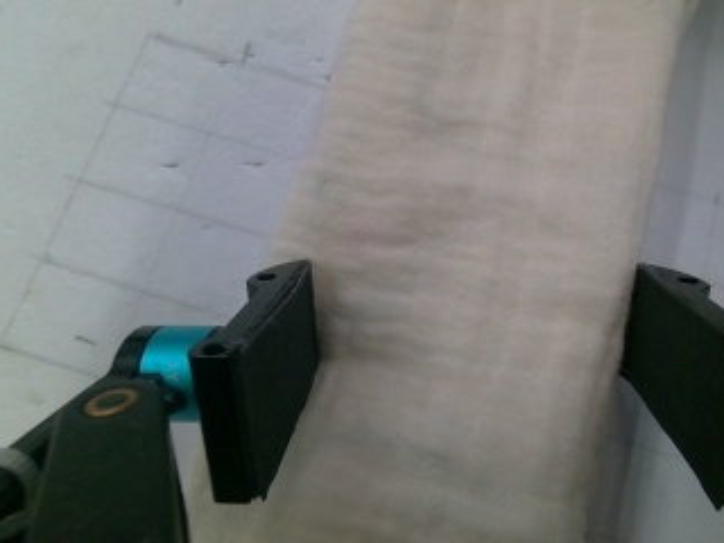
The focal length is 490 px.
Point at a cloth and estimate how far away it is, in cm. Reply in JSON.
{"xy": [453, 281], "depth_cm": 8.9}
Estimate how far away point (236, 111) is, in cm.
11.7
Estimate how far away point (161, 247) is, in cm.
11.0
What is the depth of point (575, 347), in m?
0.09
